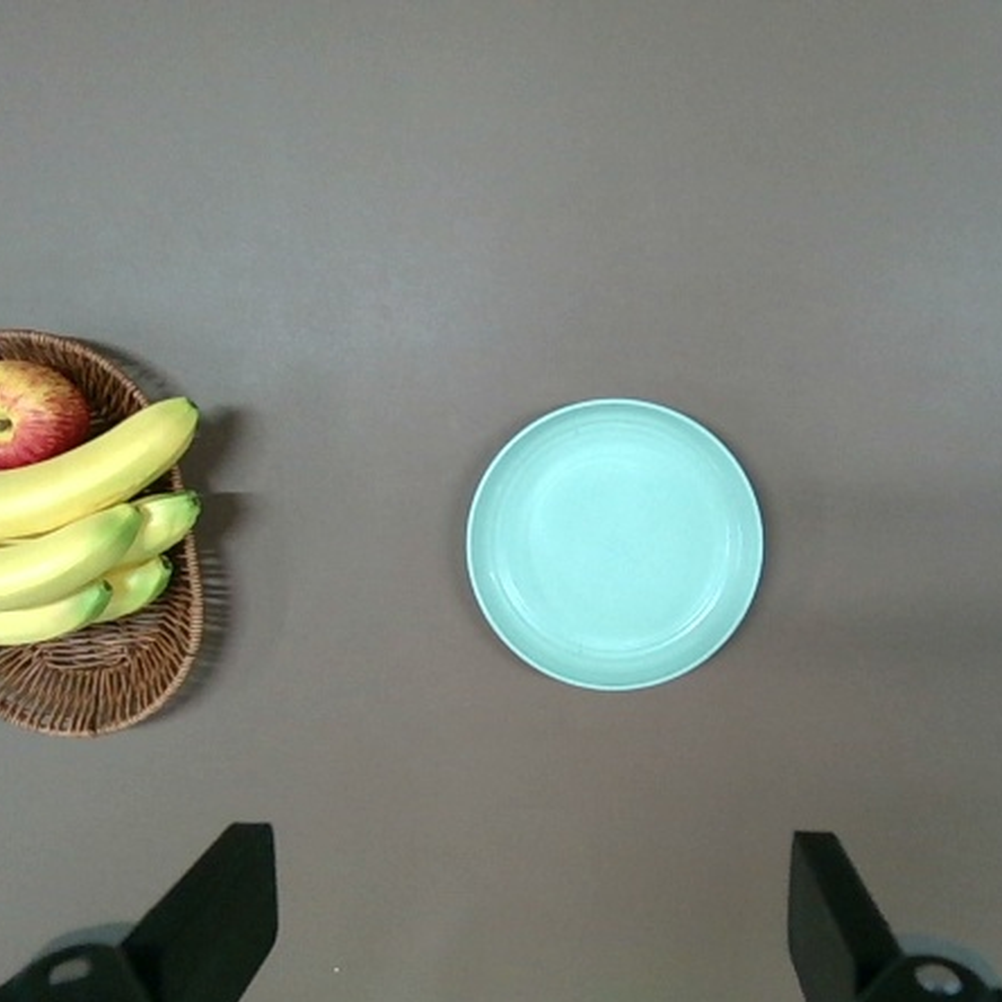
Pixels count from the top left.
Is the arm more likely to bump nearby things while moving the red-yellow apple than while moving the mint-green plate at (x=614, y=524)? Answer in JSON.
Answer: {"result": "no"}
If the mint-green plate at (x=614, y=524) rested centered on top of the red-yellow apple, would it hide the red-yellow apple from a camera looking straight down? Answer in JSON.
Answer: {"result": "yes"}
